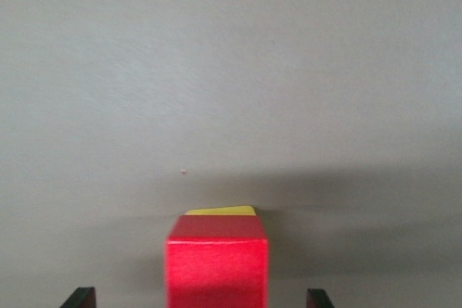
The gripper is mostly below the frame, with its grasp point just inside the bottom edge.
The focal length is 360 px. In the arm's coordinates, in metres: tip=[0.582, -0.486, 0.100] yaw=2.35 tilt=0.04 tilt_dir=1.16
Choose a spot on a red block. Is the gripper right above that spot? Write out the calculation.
Red block: at (215, 281)
Where the gripper would land: (203, 280)
Error right in the image ≈ 0.006 m
Error up in the image ≈ -0.001 m
Image right, in the arm's axes = (cos(yaw), sin(yaw)) = (cos(2.35), sin(2.35)) = (-0.703, 0.711)
Image up, in the arm's axes = (-sin(yaw), cos(yaw)) = (-0.711, -0.703)
Move = error right · image right + error up · image up = 0.006 · (-0.703, 0.711) + (-0.001) · (-0.711, -0.703) = (-0.004, 0.005) m
Target = tip + move = (0.582, -0.486) + (-0.004, 0.005) = (0.578, -0.481) m
Distance to move = √((-0.004)² + 0.005²) = 0.006 m
Lined up (within 0.02 m)? 0.006 < 0.02, so yes
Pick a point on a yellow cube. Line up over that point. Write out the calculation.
Yellow cube: at (219, 211)
Where the gripper would land: (203, 280)
Error right in the image ≈ 0.008 m
Error up in the image ≈ 0.011 m
Image right, in the arm's axes = (cos(yaw), sin(yaw)) = (cos(2.35), sin(2.35)) = (-0.703, 0.711)
Image up, in the arm's axes = (-sin(yaw), cos(yaw)) = (-0.711, -0.703)
Move = error right · image right + error up · image up = 0.008 · (-0.703, 0.711) + 0.011 · (-0.711, -0.703) = (-0.013, -0.002) m
Target = tip + move = (0.582, -0.486) + (-0.013, -0.002) = (0.569, -0.488) m
Distance to move = √((-0.013)² + (-0.002)²) = 0.013 m
Lined up before the move (within 0.02 m)? 0.013 < 0.02, so yes
